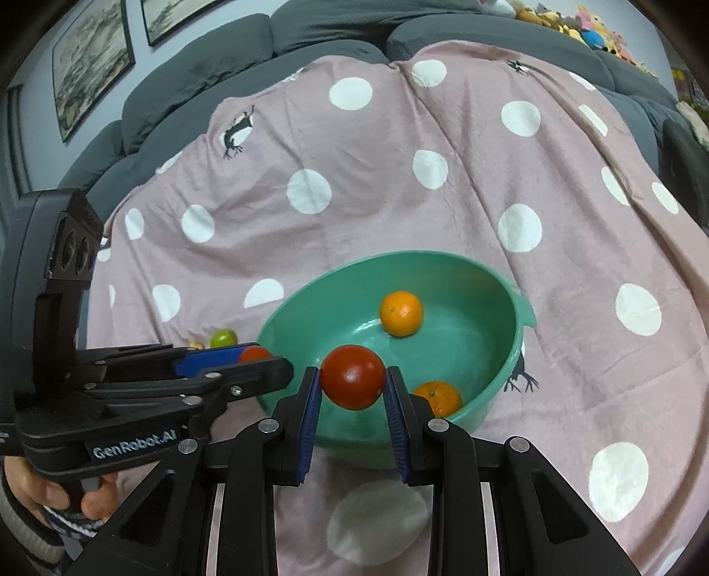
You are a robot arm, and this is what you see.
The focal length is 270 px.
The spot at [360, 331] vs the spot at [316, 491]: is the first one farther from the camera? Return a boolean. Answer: true
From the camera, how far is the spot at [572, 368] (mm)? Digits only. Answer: 196
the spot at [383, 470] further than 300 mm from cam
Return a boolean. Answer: false
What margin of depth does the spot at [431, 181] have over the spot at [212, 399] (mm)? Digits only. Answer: 302
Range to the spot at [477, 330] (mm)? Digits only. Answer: 235
